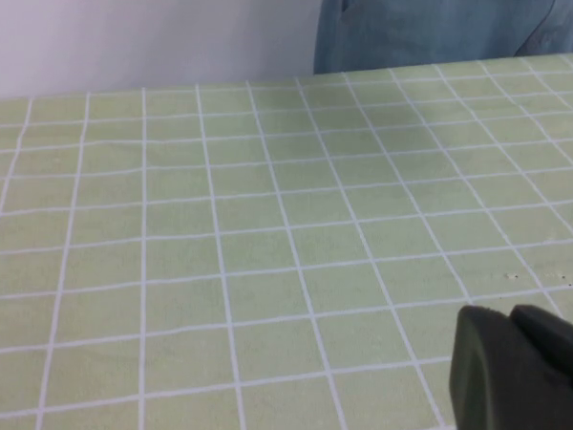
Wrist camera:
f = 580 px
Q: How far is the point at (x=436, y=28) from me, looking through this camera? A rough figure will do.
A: 67 centimeters.
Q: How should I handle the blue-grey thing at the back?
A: It looks like fabric and may be something a person is wearing, so check before touching it and keep the gripper clear if so.
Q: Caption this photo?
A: An empty pale green surface marked with a grid of white lines.
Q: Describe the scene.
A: A pale green surface with a grid of white lines fills most of the view. Behind it is a plain, light-coloured area, with something blue-grey that looks like fabric at the top right. A dark, blurry shape sits in the bottom right corner.
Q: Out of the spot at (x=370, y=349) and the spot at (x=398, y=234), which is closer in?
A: The spot at (x=370, y=349).
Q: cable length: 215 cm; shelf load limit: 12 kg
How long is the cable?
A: The cable is 215 cm long.
